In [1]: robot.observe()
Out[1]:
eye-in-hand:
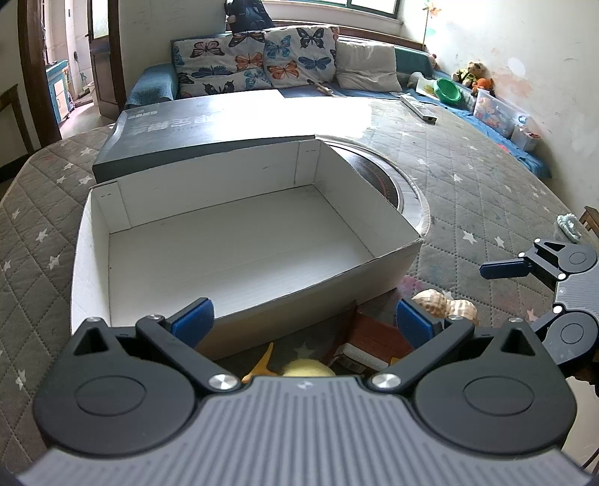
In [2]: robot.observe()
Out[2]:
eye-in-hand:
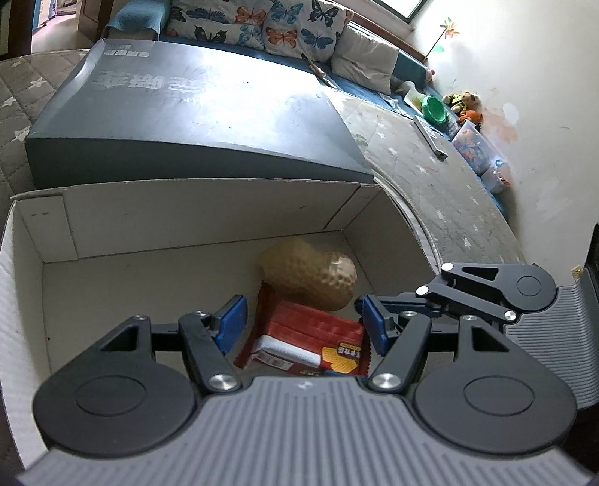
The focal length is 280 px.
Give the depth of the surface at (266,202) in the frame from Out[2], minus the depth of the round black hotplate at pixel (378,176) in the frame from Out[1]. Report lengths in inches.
-8.8
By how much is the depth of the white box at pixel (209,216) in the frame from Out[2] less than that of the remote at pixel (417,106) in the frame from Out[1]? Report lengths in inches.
19.7
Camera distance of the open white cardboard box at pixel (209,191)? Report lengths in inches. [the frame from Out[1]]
11.9
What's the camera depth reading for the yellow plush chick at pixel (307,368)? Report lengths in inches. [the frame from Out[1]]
6.1
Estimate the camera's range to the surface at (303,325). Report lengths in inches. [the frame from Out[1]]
8.7
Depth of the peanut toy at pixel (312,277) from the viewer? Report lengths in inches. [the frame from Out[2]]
7.4
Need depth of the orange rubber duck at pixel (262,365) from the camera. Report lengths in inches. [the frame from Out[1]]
6.2
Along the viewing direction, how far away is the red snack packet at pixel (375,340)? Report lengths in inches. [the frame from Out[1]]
7.7
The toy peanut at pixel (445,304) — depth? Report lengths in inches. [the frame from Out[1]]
8.3
